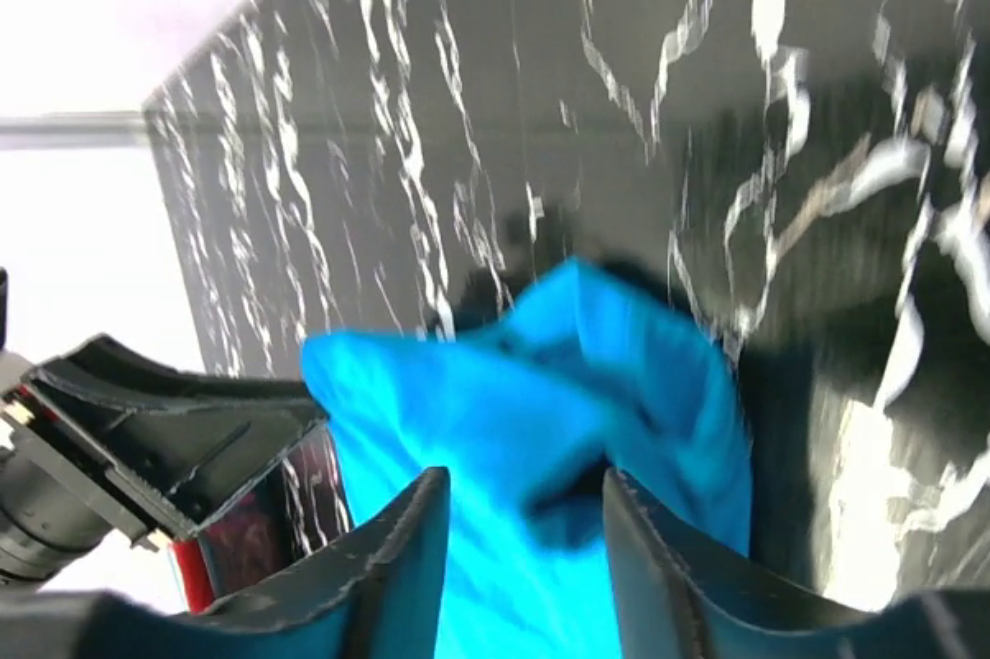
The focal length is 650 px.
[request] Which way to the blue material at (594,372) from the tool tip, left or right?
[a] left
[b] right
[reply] [b] right
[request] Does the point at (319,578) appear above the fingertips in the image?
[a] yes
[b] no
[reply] [b] no
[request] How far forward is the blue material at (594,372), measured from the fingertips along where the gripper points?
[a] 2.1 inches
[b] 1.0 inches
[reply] [a] 2.1 inches
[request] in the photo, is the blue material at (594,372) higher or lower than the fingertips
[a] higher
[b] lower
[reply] [a] higher
